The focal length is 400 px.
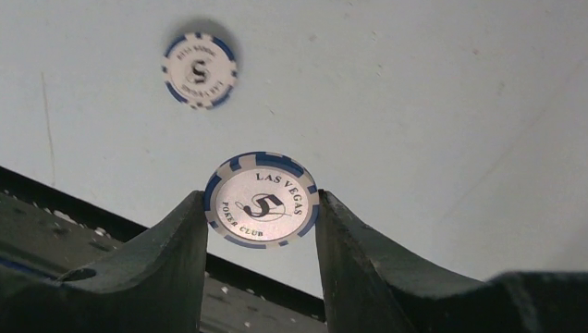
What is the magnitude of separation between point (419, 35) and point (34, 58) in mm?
208

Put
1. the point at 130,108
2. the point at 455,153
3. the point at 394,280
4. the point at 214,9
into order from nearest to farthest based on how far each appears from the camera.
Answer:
the point at 394,280 → the point at 214,9 → the point at 130,108 → the point at 455,153

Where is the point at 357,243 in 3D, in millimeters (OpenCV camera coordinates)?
(14, 18, 93)

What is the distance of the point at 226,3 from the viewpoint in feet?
0.649

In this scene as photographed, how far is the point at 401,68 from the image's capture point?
21.8cm

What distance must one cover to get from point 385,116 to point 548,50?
9.0cm

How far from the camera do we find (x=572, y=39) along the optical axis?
0.214m

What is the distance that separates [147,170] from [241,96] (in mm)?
78

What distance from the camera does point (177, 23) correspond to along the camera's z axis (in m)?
0.201

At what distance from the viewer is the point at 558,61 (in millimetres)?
220

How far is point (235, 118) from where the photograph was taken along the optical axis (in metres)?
0.228

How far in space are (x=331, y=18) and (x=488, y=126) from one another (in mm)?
111

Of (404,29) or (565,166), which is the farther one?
(565,166)

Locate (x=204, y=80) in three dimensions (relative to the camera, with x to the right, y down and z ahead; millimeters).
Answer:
(-48, -46, 211)

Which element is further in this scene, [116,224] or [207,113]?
[116,224]

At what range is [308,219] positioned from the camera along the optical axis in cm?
14.0

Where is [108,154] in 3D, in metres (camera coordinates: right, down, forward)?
(-0.114, -0.008, 0.236)

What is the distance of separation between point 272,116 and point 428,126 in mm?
90

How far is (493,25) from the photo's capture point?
0.209 meters

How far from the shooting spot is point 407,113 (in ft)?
0.757

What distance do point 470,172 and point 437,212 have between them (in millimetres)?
33

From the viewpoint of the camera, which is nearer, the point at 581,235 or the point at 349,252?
the point at 349,252

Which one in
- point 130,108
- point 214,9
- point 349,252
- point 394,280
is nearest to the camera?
point 394,280
